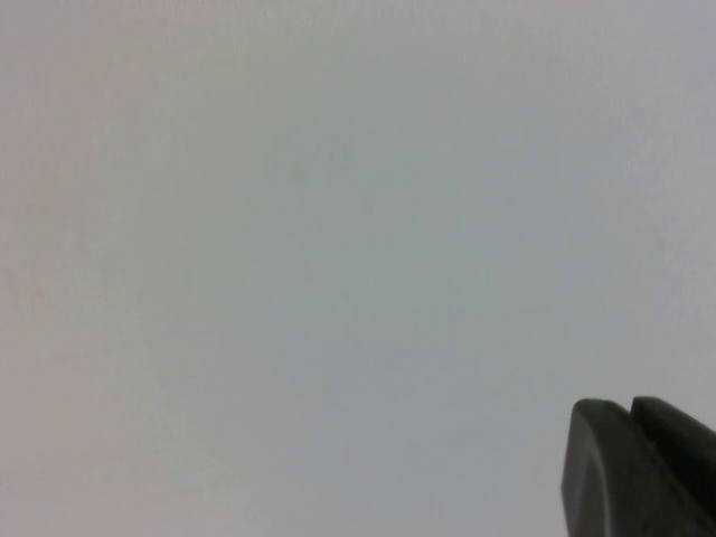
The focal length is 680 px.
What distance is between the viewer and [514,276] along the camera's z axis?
0.347m

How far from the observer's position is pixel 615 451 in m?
0.092

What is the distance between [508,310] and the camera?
0.349 meters

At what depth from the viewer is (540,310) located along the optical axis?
34.8 cm

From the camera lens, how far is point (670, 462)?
91 millimetres

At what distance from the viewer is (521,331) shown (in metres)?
0.350
